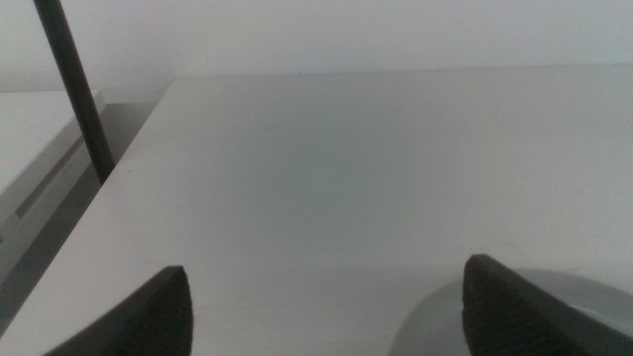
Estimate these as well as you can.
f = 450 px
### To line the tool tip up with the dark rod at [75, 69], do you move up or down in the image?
Up.

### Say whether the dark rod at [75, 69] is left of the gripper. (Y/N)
Y.

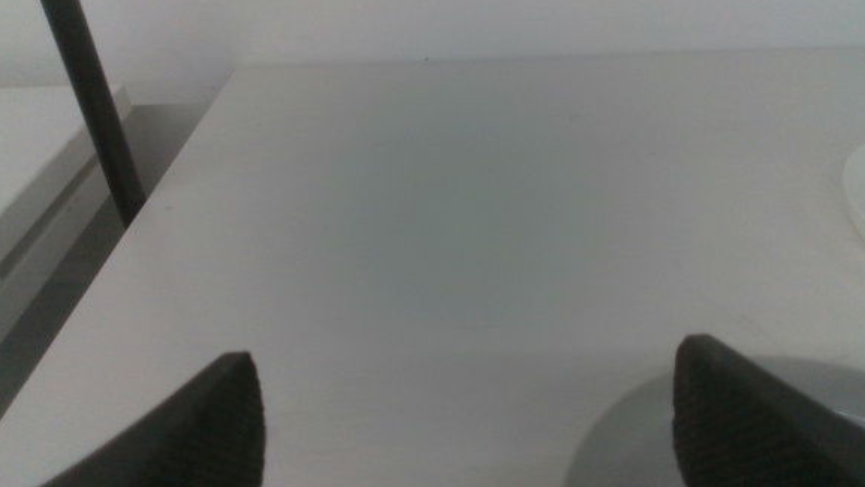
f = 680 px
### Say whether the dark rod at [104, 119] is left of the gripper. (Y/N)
Y.

